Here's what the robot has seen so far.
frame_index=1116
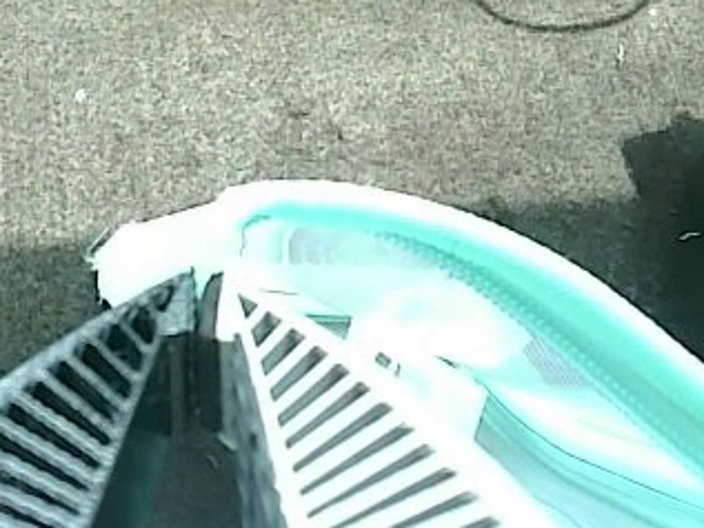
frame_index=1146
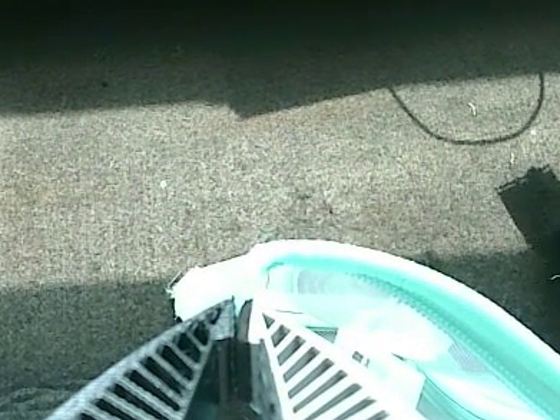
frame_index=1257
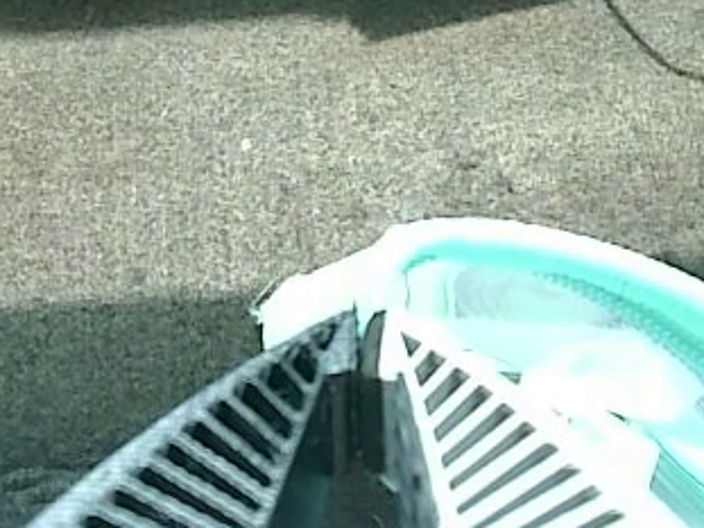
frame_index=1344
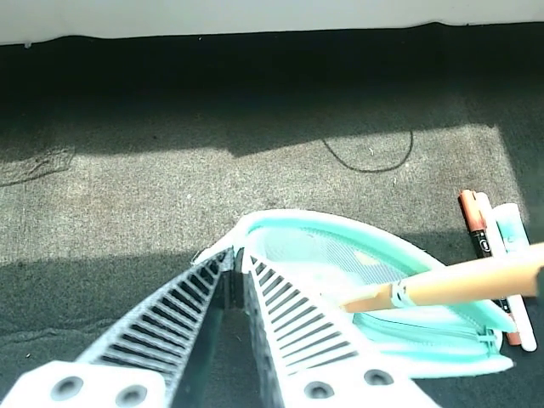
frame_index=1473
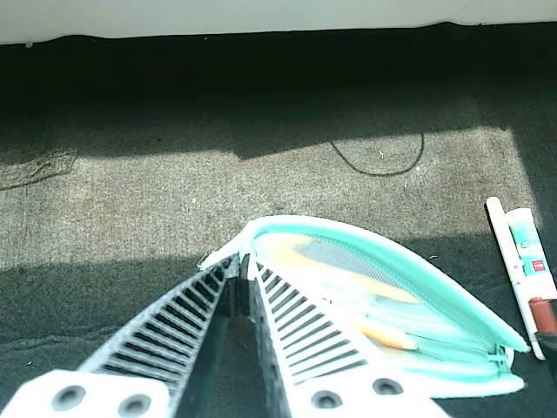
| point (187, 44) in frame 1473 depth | 32 centimeters |
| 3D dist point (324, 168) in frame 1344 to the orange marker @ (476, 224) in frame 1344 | 13 centimeters |
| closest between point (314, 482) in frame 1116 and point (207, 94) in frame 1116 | Point (314, 482) in frame 1116 |
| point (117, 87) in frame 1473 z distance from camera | 31 centimeters |
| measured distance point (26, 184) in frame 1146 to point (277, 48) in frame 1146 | 13 centimeters |
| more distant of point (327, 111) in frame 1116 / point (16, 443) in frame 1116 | Point (327, 111) in frame 1116 |
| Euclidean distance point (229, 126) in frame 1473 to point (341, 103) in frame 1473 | 9 centimeters |
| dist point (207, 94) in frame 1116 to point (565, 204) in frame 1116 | 11 centimeters |
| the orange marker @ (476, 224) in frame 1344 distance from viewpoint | 30 centimeters |
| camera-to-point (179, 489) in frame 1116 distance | 28 centimeters |
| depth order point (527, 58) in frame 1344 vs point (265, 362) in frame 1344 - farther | Point (527, 58) in frame 1344 |
